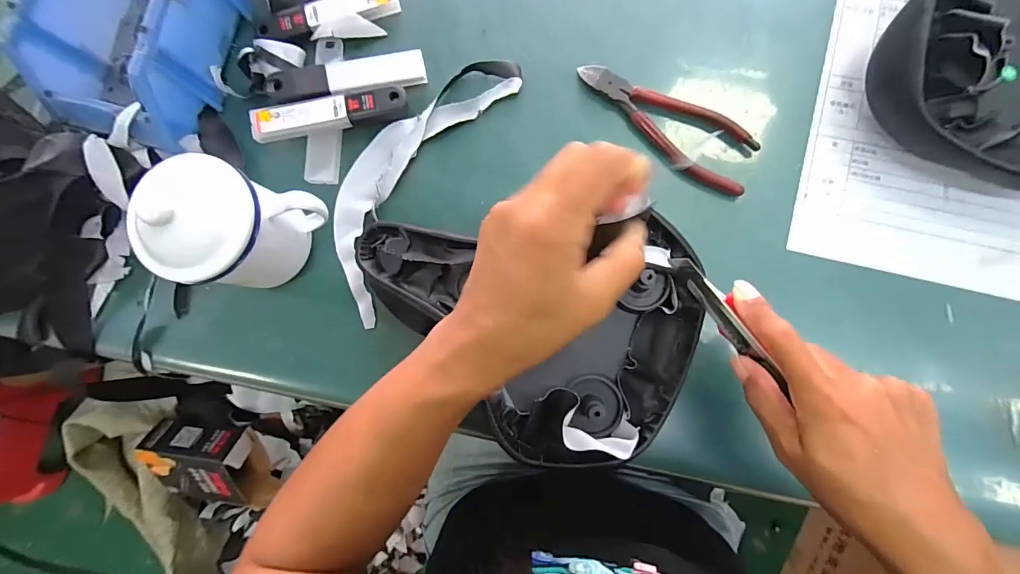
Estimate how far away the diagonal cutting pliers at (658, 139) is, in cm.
34.6
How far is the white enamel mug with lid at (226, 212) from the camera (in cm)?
30.7
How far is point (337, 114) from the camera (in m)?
0.344
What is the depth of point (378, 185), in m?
0.335
